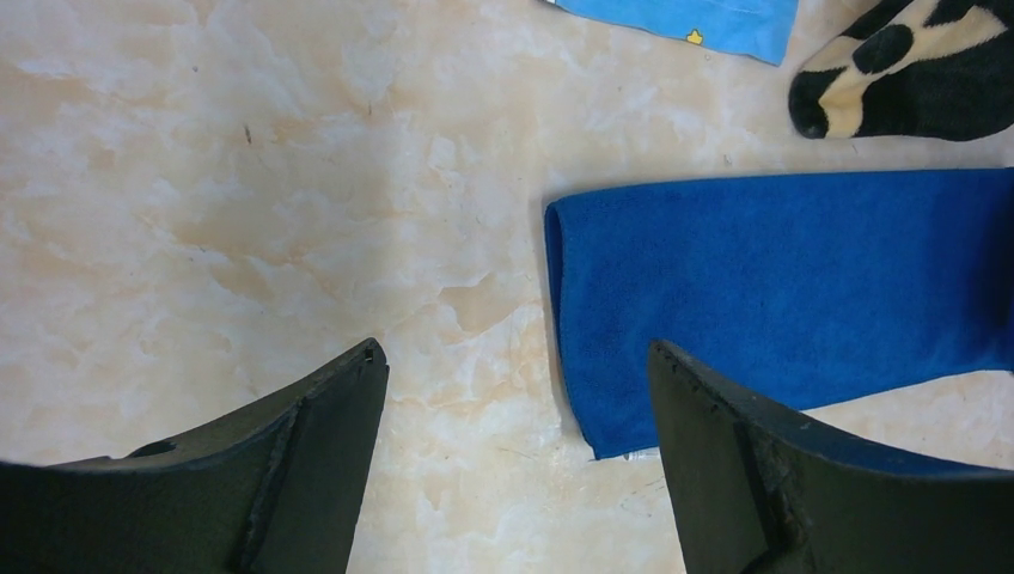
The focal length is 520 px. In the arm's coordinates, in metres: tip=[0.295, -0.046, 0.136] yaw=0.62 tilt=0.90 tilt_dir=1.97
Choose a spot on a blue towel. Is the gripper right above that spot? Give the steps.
Blue towel: pixel (765, 281)
Spot straight below the gripper: (450, 324)
Offset right in the image ≈ 0.198 m
Offset up in the image ≈ 0.024 m
Image right, in the arm's axes = (cos(yaw), sin(yaw)) = (cos(0.62), sin(0.62)) = (0.814, 0.581)
Image up, in the arm's axes = (-sin(yaw), cos(yaw)) = (-0.581, 0.814)
Move = offset right × image right + offset up × image up = 0.198 × (0.814, 0.581) + 0.024 × (-0.581, 0.814) = (0.147, 0.135) m
Goal = tip + move = (0.295, -0.046) + (0.147, 0.135) = (0.442, 0.089) m
Length of the move = √(0.147² + 0.135²) = 0.200 m
Lined up (within 0.02 m)? 0.200 ≥ 0.02, so no
